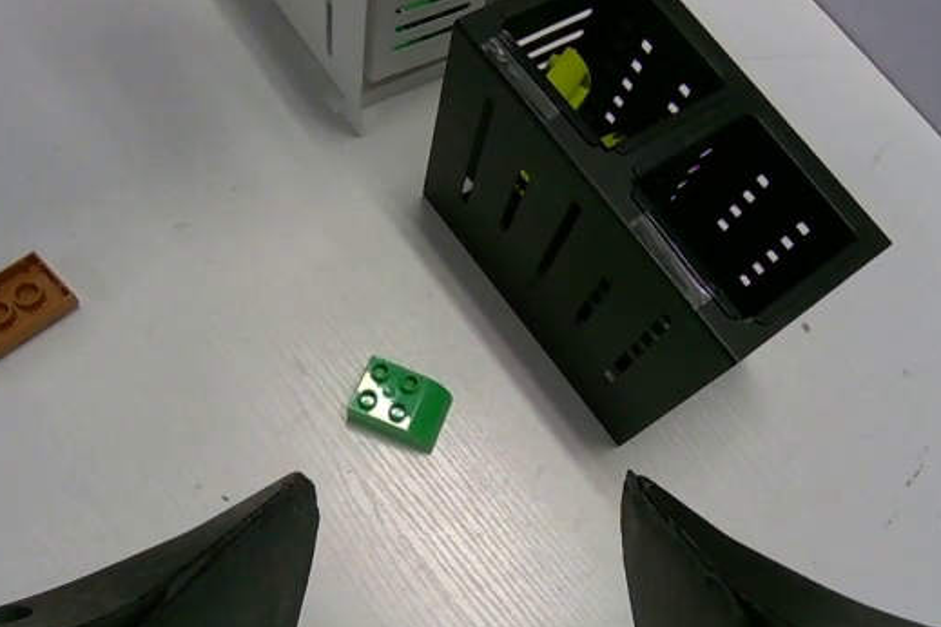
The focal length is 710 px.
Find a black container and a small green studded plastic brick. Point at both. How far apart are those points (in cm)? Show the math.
Black container: at (655, 225), depth ≈ 28.7 cm
Small green studded plastic brick: at (397, 403), depth ≈ 35.9 cm
Gap in the image plane ≈ 13.4 cm
Depth gap = 35.9 − 28.7 = 7.2 cm
Straight-line distance = √(gap in the image plane² + depth gap²) = √(13.4² + 7.2²) = 15.2 cm
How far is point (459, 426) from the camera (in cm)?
38.2
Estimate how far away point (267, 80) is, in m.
0.423
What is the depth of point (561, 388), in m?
0.401
